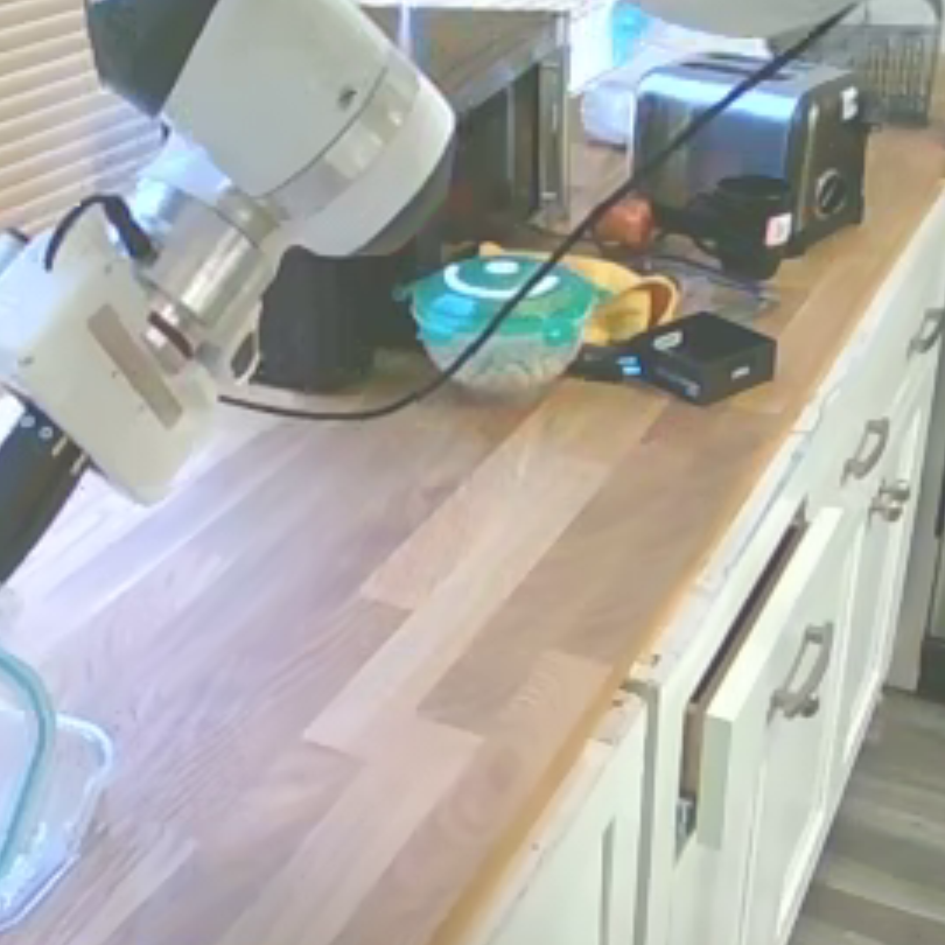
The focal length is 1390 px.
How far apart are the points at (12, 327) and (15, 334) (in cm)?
0.4
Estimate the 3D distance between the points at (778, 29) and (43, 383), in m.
0.335
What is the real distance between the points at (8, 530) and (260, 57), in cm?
25.1
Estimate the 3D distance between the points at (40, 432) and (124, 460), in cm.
6.5
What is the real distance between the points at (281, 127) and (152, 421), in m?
0.193
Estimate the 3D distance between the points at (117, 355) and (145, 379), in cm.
4.2
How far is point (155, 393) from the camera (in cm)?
71.1
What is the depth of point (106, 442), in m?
0.685
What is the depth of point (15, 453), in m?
0.658
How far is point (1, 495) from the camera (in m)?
0.656
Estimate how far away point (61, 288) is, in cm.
59.5
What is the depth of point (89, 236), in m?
0.611
